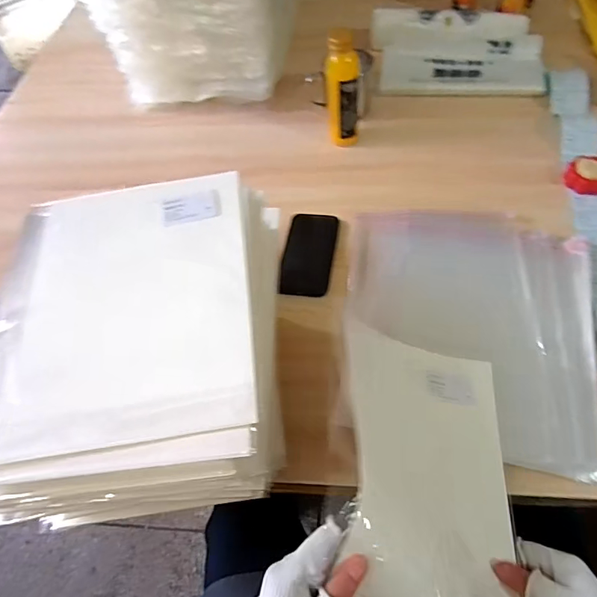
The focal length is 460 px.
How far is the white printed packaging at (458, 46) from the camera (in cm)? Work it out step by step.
Edges: (373, 48), (542, 48)
True size ≈ 31.4 cm
Size in the image = 542 − 373 = 169 px
Depth = focal length × true size / size in the image = 460 × 31.4 / 169 = 85.5 cm
